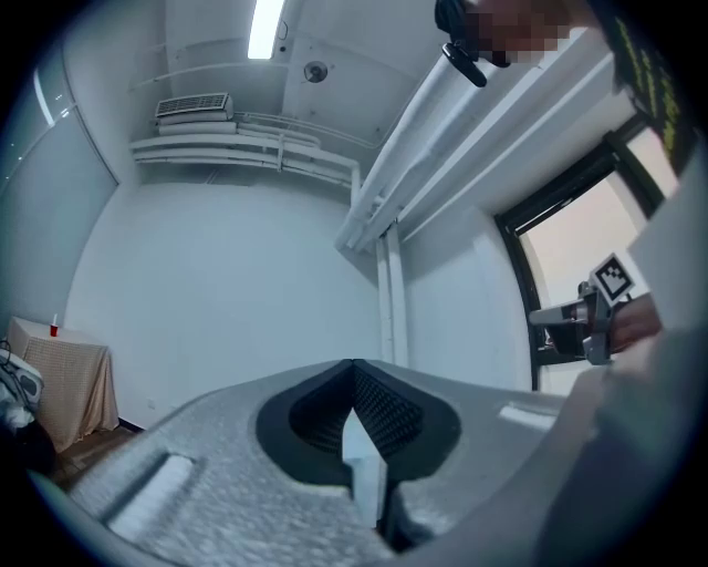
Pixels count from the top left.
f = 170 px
- Ranking point 439,253 and point 424,218 by distance from the camera, which comes out farther?
= point 424,218
- Has point 238,315 got more than 1700 millimetres of space between it and the camera? (Y/N)
= N
- What distance is point 257,210 from the camera at, in millimetres? Digits only.
= 1535
- What's farther from the viewpoint: point 375,291 or point 471,235?
= point 375,291
